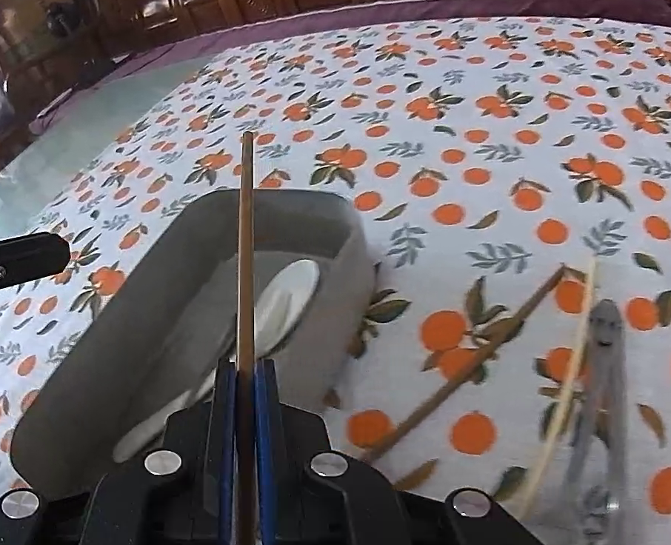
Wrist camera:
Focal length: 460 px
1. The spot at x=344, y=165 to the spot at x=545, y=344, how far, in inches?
8.7
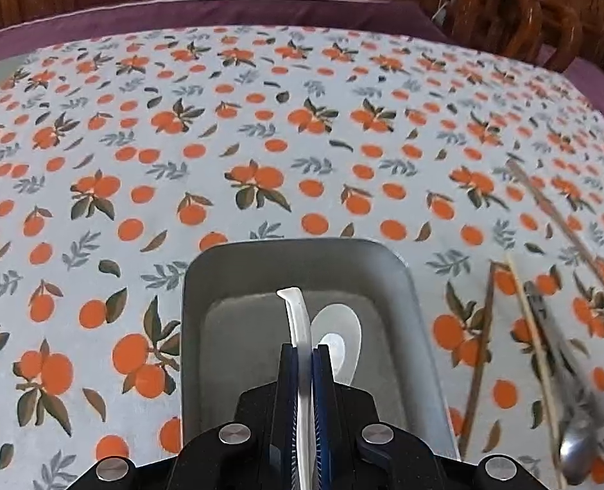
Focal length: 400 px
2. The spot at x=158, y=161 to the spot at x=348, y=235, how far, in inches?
7.1
